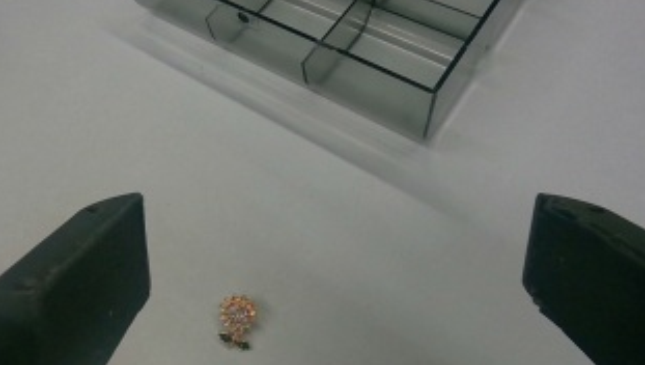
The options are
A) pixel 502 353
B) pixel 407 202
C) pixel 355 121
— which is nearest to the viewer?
pixel 502 353

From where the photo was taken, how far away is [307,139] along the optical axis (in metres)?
0.213

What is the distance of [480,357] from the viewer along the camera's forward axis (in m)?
0.165

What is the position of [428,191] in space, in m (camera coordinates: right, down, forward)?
(0.045, 0.004, 0.196)

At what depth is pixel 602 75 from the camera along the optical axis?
216mm

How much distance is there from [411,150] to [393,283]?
2.42 inches

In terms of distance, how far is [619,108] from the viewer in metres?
0.207

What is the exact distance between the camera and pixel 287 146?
0.212m

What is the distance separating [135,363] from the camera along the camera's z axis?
171 millimetres

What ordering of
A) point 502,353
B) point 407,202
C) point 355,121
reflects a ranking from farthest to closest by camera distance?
1. point 355,121
2. point 407,202
3. point 502,353

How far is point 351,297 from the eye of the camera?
178mm

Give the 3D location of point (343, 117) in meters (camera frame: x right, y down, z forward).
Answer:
(0.009, -0.031, 0.217)

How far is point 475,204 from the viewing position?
192 millimetres

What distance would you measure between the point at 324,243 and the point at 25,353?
0.447 ft

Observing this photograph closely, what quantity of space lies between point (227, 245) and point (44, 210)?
94 millimetres

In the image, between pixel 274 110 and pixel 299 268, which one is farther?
pixel 274 110

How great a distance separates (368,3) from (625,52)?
0.403 ft

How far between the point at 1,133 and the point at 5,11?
10.0cm

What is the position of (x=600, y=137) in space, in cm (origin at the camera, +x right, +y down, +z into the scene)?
(11.9, -1.9, 20.1)

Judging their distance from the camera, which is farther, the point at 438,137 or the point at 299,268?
the point at 438,137

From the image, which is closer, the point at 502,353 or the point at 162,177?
the point at 502,353

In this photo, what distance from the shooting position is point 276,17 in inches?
9.57

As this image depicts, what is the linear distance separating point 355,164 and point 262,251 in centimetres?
5.7
